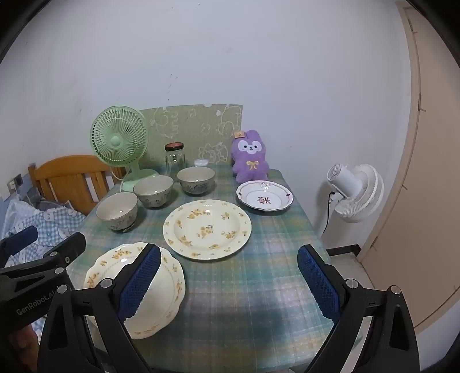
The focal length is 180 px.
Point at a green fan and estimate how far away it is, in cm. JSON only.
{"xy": [118, 135], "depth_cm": 44.4}
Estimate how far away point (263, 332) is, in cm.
21.9
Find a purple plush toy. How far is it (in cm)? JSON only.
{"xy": [248, 149], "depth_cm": 63.2}
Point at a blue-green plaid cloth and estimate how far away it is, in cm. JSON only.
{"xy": [249, 314], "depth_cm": 25.1}
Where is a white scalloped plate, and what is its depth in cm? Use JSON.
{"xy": [205, 229], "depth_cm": 42.7}
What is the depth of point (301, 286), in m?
0.293
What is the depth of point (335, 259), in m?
1.150
